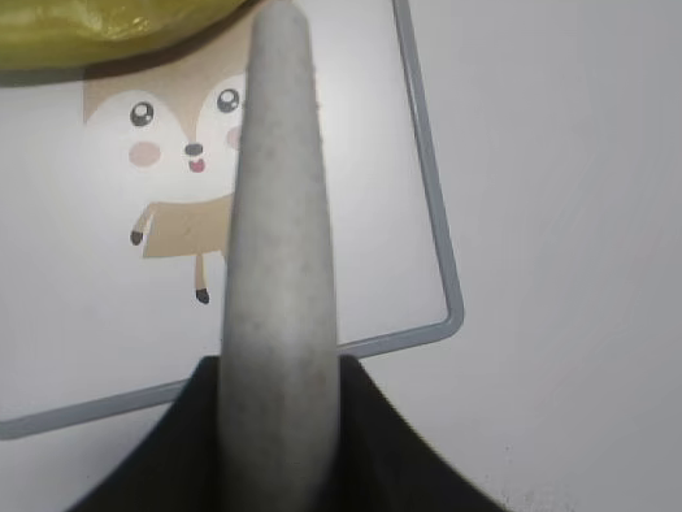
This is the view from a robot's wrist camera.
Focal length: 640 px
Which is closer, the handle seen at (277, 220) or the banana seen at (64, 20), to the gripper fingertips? the handle
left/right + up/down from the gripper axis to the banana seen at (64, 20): left 8.1 cm and up 6.0 cm
